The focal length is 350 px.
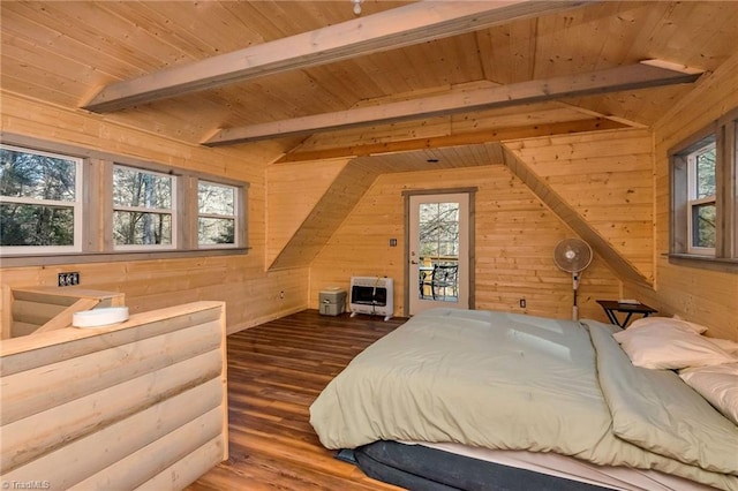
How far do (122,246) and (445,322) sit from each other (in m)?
3.31

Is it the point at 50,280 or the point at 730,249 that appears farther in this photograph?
the point at 50,280

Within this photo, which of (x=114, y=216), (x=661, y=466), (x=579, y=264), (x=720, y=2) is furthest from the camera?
(x=579, y=264)

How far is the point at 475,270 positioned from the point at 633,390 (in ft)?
12.4

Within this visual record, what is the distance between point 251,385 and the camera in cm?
311

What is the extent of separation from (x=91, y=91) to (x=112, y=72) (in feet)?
0.99

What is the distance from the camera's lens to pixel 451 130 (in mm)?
4391

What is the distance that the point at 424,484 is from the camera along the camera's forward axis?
181cm

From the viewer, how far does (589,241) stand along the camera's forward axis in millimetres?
4457

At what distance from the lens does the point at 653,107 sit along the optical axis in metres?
3.09

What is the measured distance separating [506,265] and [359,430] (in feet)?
13.0

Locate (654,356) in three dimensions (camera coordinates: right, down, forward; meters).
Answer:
(1.59, 0.62, 1.93)

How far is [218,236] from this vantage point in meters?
4.73

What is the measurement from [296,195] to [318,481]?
3.91m

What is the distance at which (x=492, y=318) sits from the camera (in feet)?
9.75

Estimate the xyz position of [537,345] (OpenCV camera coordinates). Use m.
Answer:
(1.11, 0.66, 2.28)

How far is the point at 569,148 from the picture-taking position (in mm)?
3562

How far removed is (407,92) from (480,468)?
14.5 feet

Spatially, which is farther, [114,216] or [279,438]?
[114,216]

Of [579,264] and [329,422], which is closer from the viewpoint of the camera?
[329,422]

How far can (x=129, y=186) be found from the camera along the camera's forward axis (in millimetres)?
3658

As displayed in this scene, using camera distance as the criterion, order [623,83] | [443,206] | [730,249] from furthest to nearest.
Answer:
[443,206]
[623,83]
[730,249]

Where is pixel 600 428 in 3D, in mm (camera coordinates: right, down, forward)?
(997, 788, 1493)
